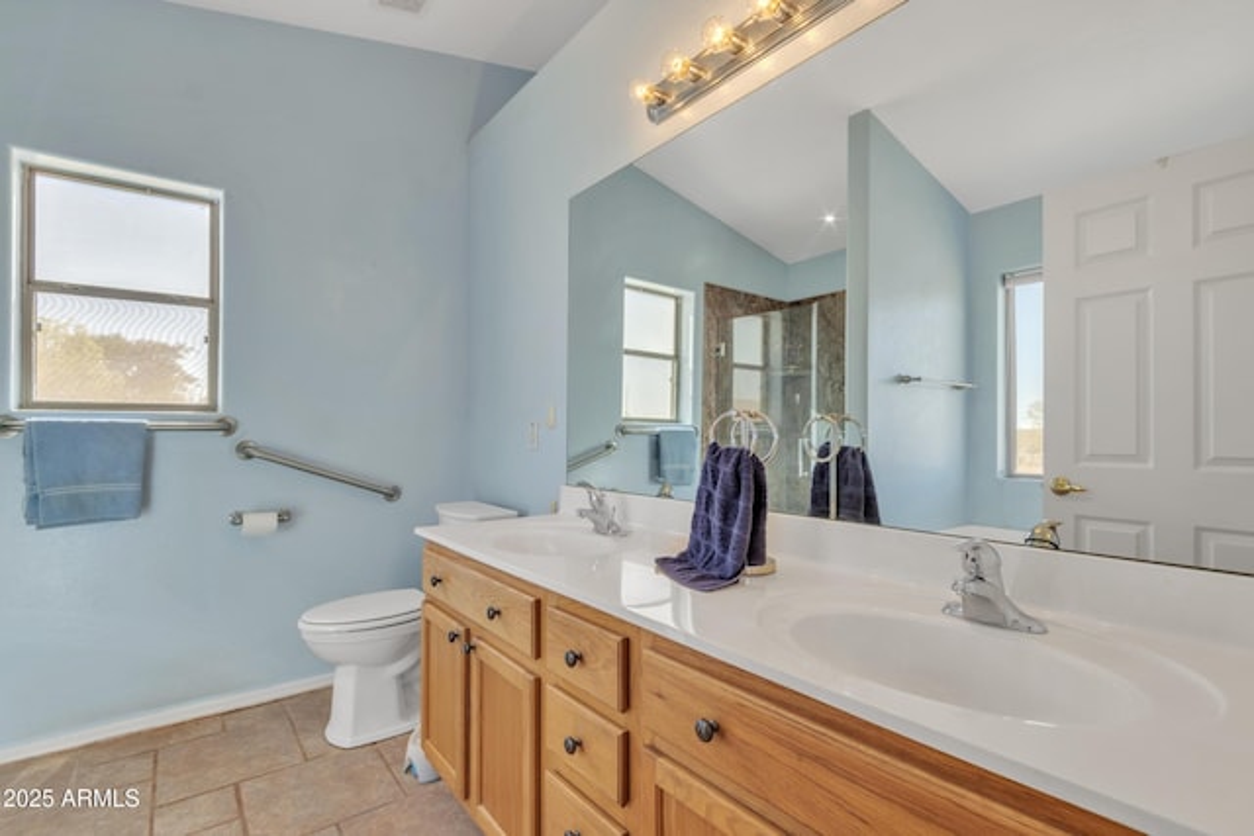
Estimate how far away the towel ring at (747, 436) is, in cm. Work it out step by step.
Endpoints: (711, 422), (778, 446)
Physical size: about 17.6 cm
Apparent size = sqrt((778 - 711)^2 + (446 - 422)^2) = 71 px
Focal length: about 600 px
Distance from the camera = focal length * physical size / apparent size = 600 * 17.6 / 71 = 148.7 cm
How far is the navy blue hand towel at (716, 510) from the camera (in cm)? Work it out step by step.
Endpoints: (757, 455), (695, 590)
Physical size: about 30.9 cm
Apparent size = sqrt((757 - 695)^2 + (590 - 455)^2) = 149 px
Distance from the camera = focal length * physical size / apparent size = 600 * 30.9 / 149 = 124.4 cm
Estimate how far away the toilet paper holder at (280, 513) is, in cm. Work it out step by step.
Endpoints: (229, 518), (292, 515)
Physical size: about 25.3 cm
Apparent size = sqrt((292 - 229)^2 + (518 - 515)^2) = 63 px
Distance from the camera = focal length * physical size / apparent size = 600 * 25.3 / 63 = 241.0 cm
